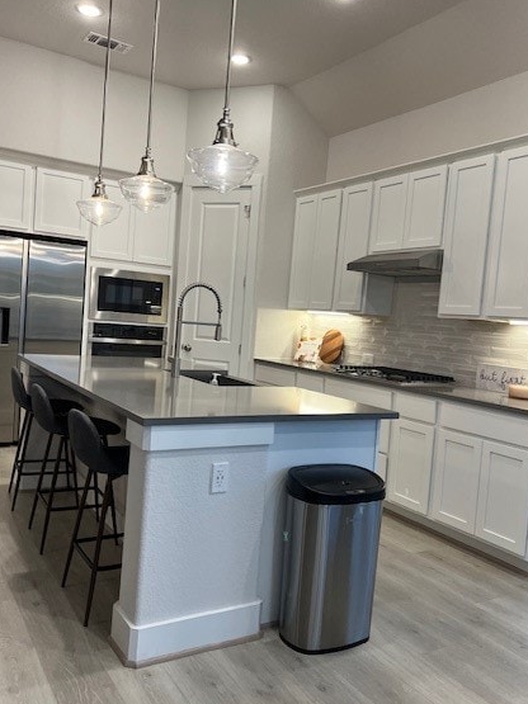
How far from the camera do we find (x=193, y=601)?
230 cm

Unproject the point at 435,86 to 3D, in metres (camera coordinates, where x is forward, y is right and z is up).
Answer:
(4.53, 1.29, 1.99)

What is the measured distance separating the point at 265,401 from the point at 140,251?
3.40 m

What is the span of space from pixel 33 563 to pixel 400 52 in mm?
4091

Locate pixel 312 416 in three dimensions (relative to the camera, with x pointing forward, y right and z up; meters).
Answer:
(2.42, 0.20, -0.26)

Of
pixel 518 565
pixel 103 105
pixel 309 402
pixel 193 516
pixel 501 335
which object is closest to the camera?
pixel 193 516

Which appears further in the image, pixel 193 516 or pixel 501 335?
pixel 501 335

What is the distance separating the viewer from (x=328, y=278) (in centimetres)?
513

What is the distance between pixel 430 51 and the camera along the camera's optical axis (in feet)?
13.9

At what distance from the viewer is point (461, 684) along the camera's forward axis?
2227 mm

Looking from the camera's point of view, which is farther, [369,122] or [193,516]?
[369,122]

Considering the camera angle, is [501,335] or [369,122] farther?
[369,122]

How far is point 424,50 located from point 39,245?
3344 mm

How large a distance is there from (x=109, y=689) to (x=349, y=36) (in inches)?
166

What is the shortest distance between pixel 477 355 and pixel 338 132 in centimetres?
262

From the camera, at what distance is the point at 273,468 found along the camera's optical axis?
2.46m

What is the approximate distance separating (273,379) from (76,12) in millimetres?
3157

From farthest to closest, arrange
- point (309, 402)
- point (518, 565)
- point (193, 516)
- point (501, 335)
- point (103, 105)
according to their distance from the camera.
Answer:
point (103, 105), point (501, 335), point (518, 565), point (309, 402), point (193, 516)

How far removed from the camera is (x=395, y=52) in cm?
440

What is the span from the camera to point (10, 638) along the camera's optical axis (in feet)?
7.50

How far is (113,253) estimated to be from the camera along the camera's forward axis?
552cm

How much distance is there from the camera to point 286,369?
16.6 ft

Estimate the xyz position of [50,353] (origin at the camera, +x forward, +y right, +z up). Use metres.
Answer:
(5.15, -1.82, -0.01)
